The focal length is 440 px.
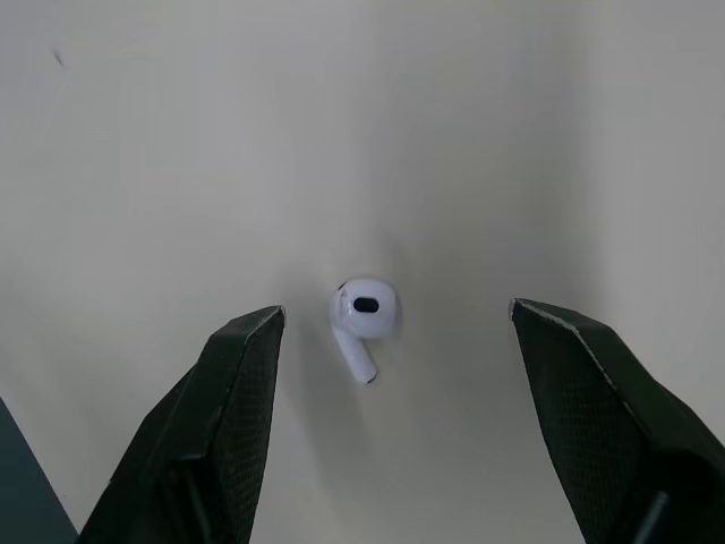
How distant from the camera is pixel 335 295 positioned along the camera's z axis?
0.113 meters

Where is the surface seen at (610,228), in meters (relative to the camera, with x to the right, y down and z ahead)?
(0.063, -0.012, 0.113)

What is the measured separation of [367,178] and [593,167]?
0.184 ft

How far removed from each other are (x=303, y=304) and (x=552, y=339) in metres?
0.061

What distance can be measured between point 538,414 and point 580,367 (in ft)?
0.086

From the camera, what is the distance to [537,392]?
0.299 feet

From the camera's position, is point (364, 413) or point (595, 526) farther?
point (364, 413)

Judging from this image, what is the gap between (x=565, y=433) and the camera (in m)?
0.078

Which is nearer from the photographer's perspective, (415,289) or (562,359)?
(562,359)

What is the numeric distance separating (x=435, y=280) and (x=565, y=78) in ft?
0.185

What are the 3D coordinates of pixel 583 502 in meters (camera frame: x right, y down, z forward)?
(0.036, 0.038, 0.072)

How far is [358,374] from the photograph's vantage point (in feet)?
0.389

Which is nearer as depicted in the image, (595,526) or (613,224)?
(595,526)

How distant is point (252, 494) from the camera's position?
0.076 metres

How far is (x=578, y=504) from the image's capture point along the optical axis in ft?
0.244

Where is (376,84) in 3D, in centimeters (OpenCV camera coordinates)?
(0.3, -4.4, 10.3)

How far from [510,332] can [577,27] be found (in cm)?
7.4

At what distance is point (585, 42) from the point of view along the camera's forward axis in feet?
0.328

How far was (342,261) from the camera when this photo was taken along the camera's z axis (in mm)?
113

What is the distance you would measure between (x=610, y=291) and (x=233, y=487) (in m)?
0.102

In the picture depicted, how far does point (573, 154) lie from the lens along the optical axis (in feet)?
0.354
